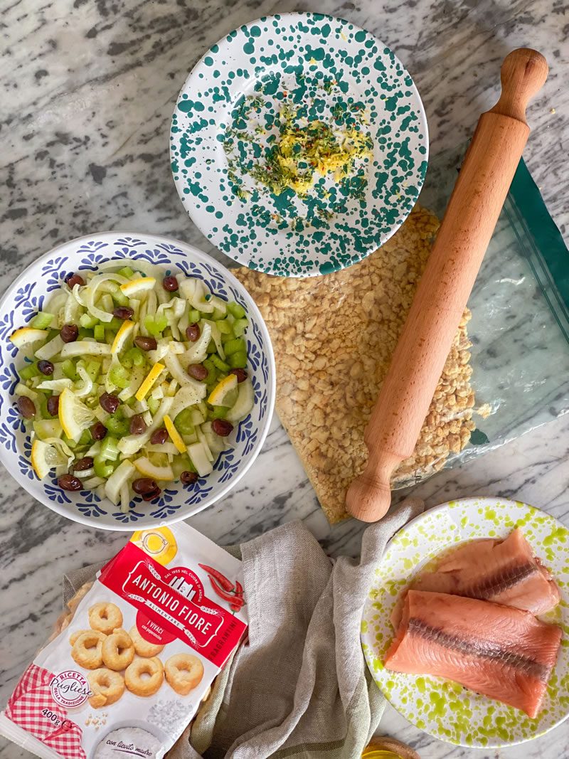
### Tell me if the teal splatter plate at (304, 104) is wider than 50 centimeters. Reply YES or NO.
NO.

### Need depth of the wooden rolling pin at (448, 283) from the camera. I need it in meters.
0.829 meters.

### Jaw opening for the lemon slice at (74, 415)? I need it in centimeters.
2.6 centimeters.

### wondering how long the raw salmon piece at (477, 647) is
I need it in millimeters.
139 millimeters.

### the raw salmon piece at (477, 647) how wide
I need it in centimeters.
7.7 centimeters.

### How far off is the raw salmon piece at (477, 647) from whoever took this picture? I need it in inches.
35.0 inches.

